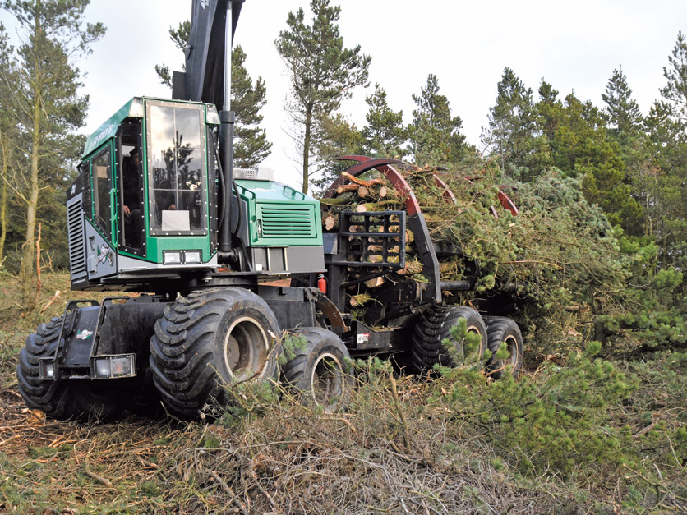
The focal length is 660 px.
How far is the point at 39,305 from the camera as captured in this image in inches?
477

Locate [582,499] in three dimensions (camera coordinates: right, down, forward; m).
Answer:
(1.46, 1.49, 4.03)

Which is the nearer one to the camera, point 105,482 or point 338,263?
point 105,482

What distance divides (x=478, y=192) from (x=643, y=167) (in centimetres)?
1499

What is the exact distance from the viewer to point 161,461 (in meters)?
5.22

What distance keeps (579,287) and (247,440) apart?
710cm

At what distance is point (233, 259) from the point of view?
6.90 m

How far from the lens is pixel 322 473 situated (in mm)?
4138

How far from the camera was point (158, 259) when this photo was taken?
19.2 ft

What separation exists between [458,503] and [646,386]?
506cm

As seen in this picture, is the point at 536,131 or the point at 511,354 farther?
the point at 536,131

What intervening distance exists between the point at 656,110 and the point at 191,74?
107 ft

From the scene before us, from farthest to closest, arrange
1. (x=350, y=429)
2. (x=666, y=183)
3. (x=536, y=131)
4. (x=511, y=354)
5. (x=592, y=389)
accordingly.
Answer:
(x=536, y=131), (x=666, y=183), (x=511, y=354), (x=592, y=389), (x=350, y=429)

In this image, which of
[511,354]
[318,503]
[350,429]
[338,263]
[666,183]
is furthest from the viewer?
[666,183]

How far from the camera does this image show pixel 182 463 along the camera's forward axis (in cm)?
474

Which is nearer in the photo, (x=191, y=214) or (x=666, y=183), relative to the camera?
(x=191, y=214)

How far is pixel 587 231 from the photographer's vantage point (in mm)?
10178

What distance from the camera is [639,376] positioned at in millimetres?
8397

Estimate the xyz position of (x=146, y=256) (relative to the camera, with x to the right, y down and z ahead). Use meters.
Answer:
(-1.74, -0.01, 5.85)

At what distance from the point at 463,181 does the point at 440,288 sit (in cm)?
196

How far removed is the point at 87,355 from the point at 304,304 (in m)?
2.33

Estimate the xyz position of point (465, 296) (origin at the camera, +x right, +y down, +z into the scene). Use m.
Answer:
(1.80, 0.58, 9.72)

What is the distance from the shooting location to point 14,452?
5.75m
